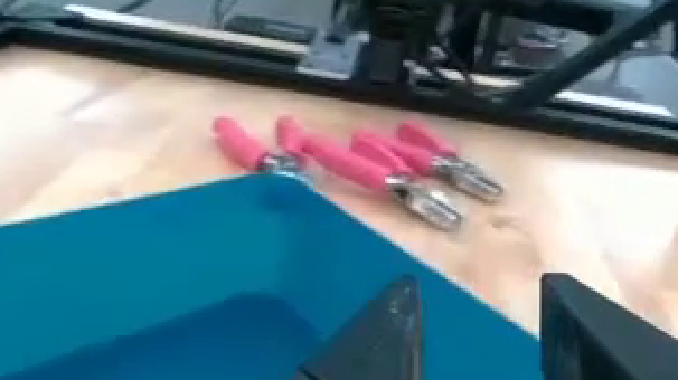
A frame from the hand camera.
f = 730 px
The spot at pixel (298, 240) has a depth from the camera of 387 mm.
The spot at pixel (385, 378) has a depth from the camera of 73 mm.
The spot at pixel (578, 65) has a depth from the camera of 684 mm.
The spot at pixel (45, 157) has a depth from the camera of 523 mm.
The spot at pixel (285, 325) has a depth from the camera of 381 mm.
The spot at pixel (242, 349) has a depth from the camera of 361 mm.
